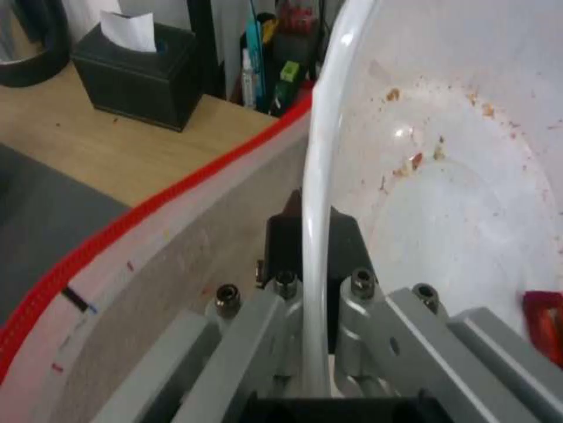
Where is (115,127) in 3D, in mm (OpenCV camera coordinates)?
(-337, -126, 573)

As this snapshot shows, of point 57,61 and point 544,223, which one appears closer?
point 544,223

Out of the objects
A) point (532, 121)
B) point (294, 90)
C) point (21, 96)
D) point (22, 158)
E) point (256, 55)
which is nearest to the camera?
point (532, 121)

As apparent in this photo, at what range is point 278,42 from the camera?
1.00m

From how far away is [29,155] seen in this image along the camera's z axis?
1.728ft

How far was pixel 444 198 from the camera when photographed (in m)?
0.19

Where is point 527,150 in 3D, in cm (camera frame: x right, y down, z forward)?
(16.3, -3.0, 18.9)

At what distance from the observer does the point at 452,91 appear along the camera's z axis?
0.614ft

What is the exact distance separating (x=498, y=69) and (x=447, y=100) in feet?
0.10

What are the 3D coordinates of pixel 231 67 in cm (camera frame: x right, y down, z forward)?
(-16.1, -33.9, 90.0)

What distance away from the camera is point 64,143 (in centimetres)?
54.6

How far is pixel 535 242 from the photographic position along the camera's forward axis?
0.622ft

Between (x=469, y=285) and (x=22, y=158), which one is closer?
(x=469, y=285)

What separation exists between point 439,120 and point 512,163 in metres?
0.05

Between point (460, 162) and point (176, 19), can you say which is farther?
point (176, 19)

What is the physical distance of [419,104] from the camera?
18.7 cm

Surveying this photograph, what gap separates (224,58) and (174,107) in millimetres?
365

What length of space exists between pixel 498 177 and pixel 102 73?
0.62 meters

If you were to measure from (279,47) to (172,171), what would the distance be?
0.64 metres

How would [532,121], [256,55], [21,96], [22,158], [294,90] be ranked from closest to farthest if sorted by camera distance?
[532,121] < [22,158] < [21,96] < [256,55] < [294,90]

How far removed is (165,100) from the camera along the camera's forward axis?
1.745 ft

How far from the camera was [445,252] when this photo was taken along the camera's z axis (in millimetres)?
190

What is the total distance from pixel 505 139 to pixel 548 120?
0.075 ft
